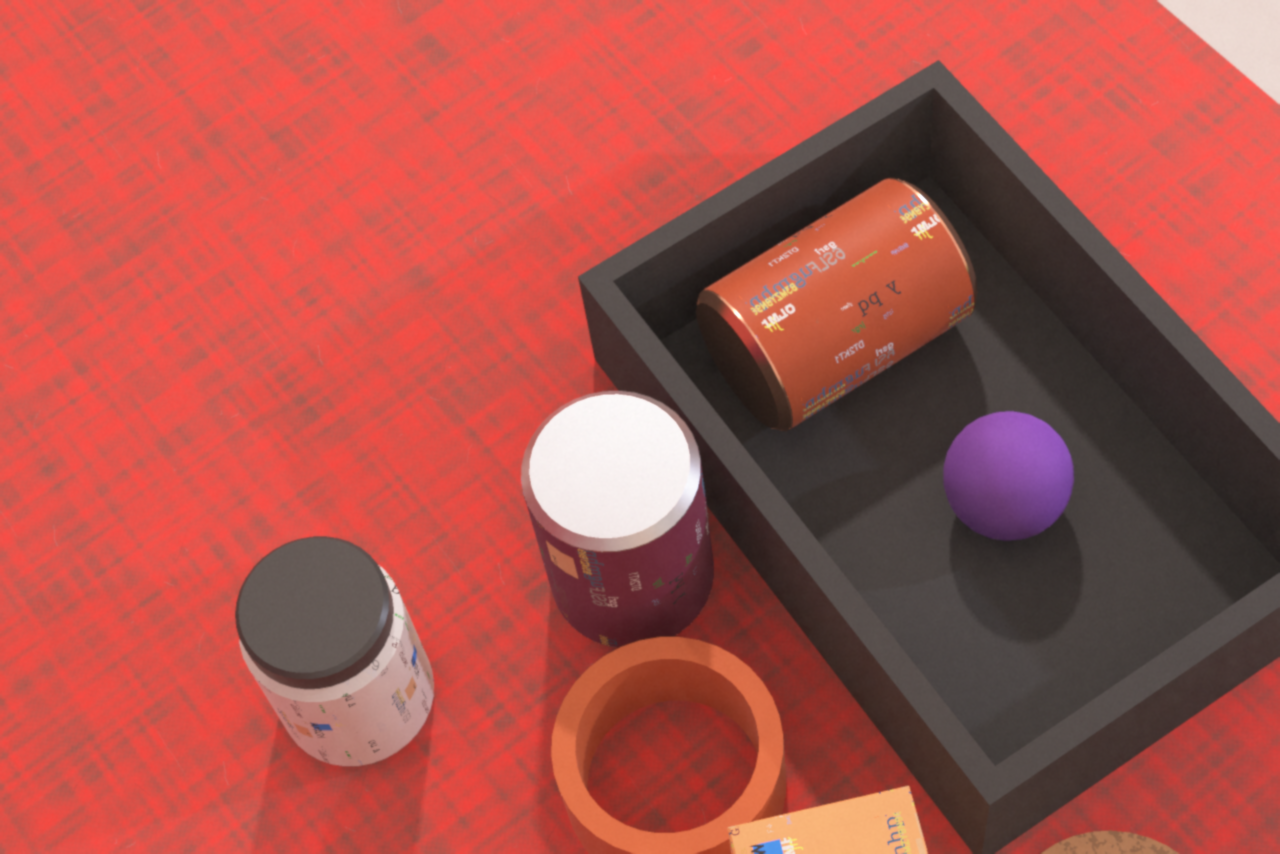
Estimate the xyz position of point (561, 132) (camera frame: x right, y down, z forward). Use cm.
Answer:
(-4.0, -14.8, 114.5)

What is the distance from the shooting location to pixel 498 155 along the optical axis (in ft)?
3.75

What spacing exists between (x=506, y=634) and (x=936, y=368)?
0.773 ft

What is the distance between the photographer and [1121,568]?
1.00 m

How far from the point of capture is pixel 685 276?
1.05 m

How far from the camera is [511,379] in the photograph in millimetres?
1080

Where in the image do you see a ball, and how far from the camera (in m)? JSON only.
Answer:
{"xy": [1008, 476], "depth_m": 0.971}

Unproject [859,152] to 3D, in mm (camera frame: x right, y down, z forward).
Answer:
(102, -127, 1053)

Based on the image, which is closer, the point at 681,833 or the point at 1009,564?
the point at 681,833

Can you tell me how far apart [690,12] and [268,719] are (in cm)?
42.7

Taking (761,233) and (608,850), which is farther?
(761,233)

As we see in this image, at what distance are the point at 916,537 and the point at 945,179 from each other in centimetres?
18.6

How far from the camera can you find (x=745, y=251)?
1.06 m

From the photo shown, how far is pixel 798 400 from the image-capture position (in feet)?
3.29

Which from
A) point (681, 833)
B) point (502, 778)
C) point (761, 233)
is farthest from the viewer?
point (761, 233)

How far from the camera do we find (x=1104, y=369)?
1.05m

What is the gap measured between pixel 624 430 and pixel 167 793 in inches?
10.35

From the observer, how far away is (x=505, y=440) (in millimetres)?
1064
